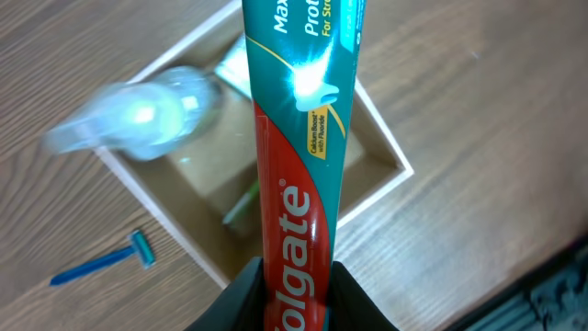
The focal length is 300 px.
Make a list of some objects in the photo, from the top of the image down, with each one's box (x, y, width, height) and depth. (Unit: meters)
cardboard box: [96, 0, 317, 288], 0.318 m
clear plastic bottle: [46, 66, 171, 95], 0.165 m
blue razor: [50, 230, 105, 57], 0.333 m

